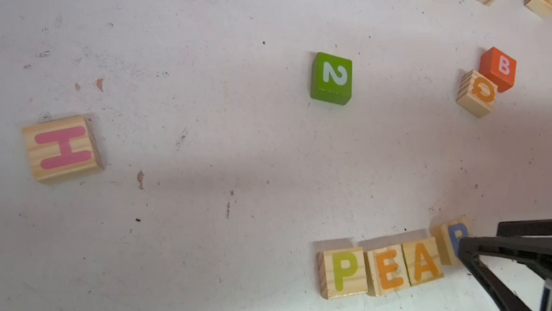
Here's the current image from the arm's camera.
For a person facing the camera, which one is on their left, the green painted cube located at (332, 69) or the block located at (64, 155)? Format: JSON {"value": "the green painted cube"}
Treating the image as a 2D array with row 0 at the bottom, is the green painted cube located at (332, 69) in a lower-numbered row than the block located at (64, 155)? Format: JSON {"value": "no"}
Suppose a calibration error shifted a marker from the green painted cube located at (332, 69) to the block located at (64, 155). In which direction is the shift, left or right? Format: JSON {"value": "left"}
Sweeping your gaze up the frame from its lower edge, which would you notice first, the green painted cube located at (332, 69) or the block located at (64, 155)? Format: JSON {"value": "the block"}
